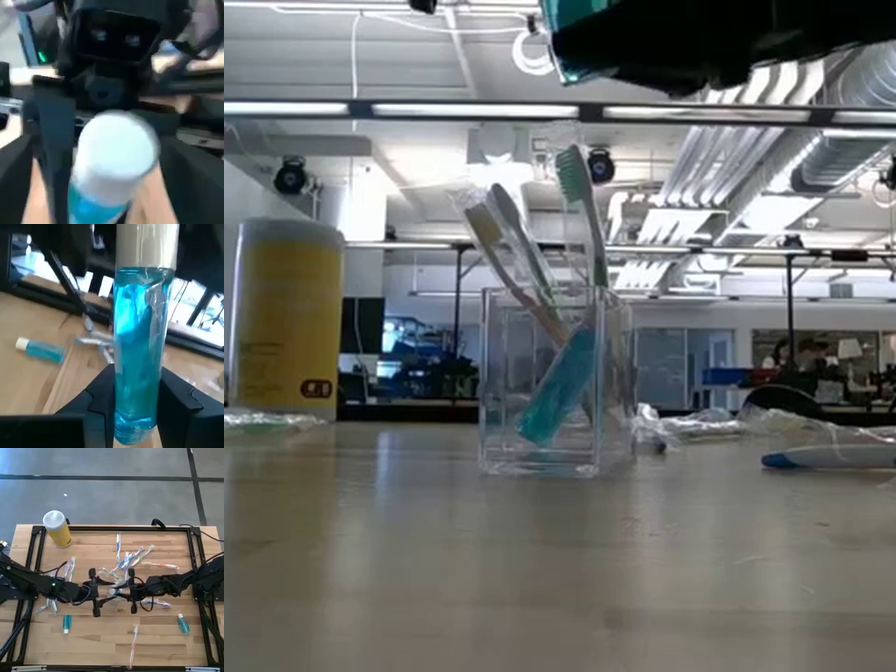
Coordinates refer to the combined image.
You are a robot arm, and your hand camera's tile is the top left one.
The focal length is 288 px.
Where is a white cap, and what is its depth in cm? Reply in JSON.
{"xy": [116, 152], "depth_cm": 8.3}
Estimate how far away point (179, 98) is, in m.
0.57
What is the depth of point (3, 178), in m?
0.07
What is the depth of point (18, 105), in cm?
17.3
